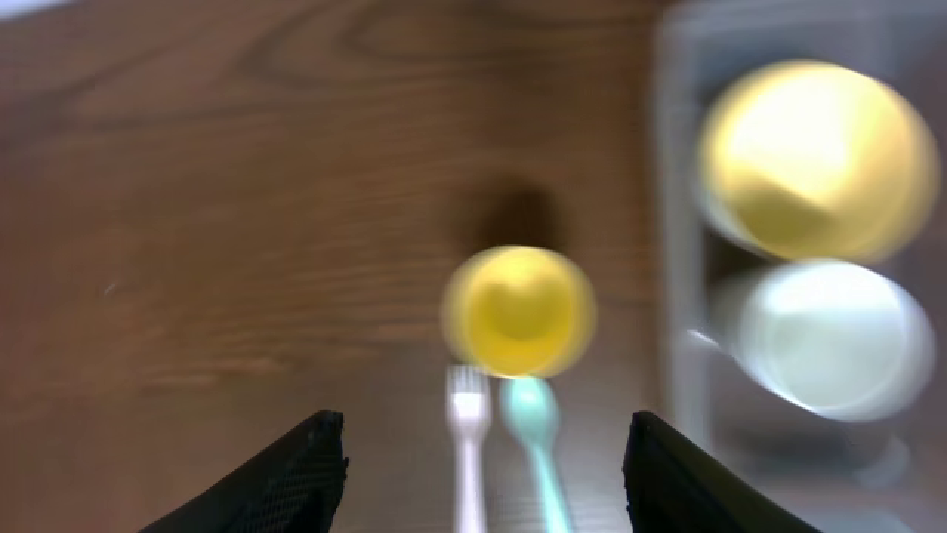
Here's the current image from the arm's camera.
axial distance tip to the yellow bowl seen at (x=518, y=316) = 18 centimetres
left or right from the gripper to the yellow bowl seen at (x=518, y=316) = right
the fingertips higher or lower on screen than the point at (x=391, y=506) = higher
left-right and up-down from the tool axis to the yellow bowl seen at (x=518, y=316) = right 3 centimetres and down 8 centimetres
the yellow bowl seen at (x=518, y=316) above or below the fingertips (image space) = above
